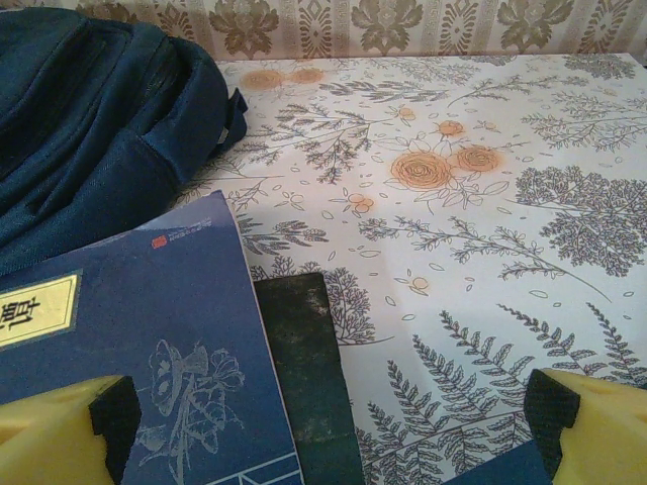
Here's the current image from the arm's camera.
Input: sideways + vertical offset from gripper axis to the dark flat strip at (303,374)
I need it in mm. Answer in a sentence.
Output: Move the gripper 10 mm to the left and 42 mm down.
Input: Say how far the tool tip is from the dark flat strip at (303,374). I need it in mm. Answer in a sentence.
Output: The separation between the fingertips and the dark flat strip at (303,374) measures 67 mm.
